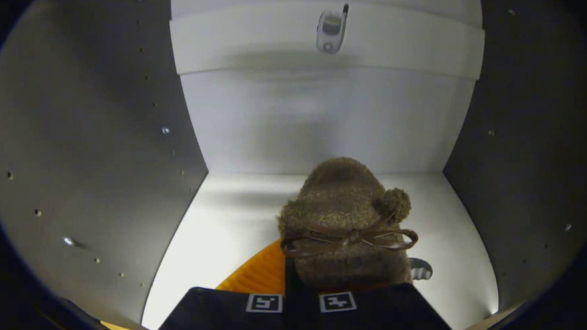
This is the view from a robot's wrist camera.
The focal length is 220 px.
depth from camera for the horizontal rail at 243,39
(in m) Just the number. 0.17
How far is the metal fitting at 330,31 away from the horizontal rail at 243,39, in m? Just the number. 0.08
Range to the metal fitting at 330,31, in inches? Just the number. 6
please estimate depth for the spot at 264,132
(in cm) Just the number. 25
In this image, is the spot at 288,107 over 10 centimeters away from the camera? Yes.
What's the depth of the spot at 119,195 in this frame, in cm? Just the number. 14
